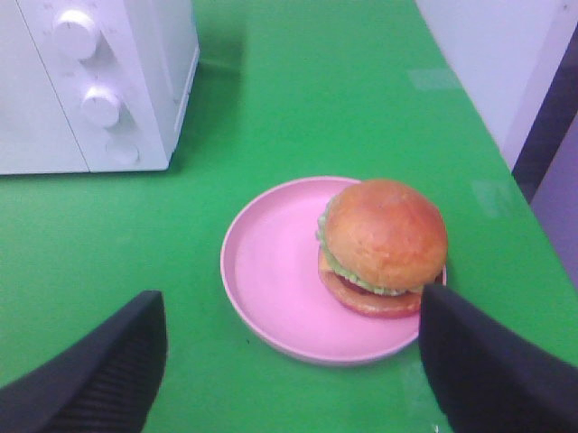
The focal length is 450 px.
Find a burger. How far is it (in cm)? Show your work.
Position in the image: (382, 234)
Endpoints: (382, 179), (382, 317)
Apparent span = 317 − 179 = 138 px
True span ≈ 11.4 cm
Distance = focal length × true span ÷ apparent span = 450 × 11.4 ÷ 138 = 37.2 cm
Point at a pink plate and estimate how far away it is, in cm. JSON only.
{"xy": [275, 290], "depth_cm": 42.1}
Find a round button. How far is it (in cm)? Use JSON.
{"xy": [75, 31], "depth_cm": 39.2}
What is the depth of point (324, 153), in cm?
56.5
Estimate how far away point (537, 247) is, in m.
0.468
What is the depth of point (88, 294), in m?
0.418
